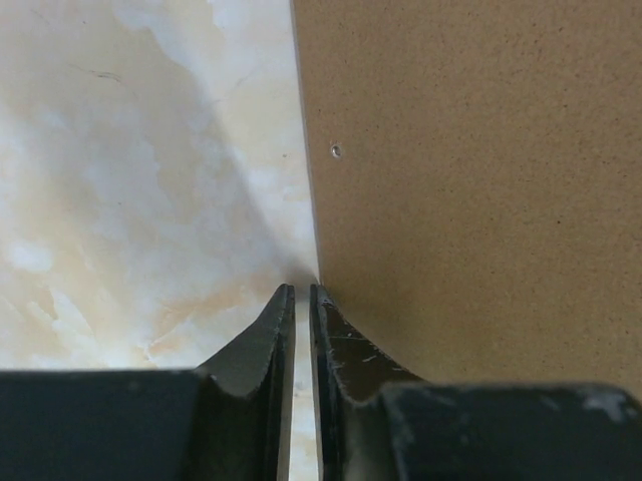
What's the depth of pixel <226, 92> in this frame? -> 12.5 centimeters
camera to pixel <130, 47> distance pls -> 12.2 centimeters
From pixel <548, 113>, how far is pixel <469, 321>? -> 6.9 centimeters
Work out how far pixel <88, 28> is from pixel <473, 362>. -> 16.2 centimeters
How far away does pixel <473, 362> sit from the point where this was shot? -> 15.4 centimeters
